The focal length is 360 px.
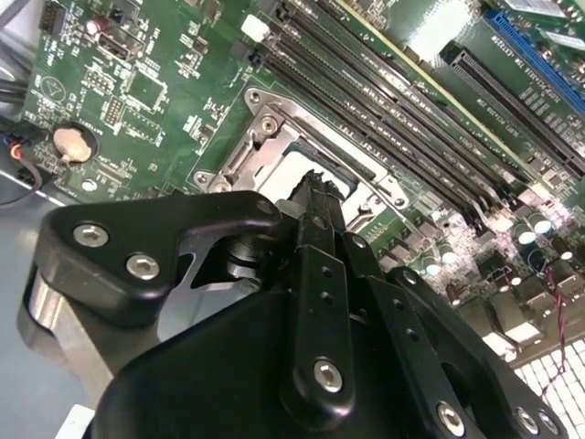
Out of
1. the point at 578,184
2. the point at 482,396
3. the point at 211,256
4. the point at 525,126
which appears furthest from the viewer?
the point at 578,184

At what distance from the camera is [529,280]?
218 mm

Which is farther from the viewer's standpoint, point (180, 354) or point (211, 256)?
point (211, 256)

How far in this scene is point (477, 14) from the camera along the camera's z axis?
14.4cm

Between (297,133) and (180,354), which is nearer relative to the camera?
(180,354)

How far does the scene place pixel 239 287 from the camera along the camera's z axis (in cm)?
10.6

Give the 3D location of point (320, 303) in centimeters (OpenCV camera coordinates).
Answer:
(0.6, 1.9, 8.0)

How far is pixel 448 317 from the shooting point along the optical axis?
104 mm

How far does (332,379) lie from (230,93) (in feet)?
0.476

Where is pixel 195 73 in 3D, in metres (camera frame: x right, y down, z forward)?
(-0.045, -0.068, 0.169)

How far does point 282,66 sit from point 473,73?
0.263 ft

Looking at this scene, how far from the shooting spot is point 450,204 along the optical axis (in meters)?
0.190

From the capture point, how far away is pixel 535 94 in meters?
0.159

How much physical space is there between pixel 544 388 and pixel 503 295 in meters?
0.053

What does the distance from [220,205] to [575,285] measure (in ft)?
0.684

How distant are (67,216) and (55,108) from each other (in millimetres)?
150

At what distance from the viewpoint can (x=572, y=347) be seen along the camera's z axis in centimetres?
19.5

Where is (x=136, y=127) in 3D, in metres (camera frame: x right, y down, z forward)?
(-0.080, -0.047, 0.188)

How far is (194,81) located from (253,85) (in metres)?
0.029

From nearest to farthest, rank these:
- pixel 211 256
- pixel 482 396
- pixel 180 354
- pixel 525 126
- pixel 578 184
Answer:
pixel 180 354, pixel 482 396, pixel 211 256, pixel 525 126, pixel 578 184

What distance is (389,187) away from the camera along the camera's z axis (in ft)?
0.630

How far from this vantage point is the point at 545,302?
0.210 m

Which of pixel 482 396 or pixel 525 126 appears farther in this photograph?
pixel 525 126
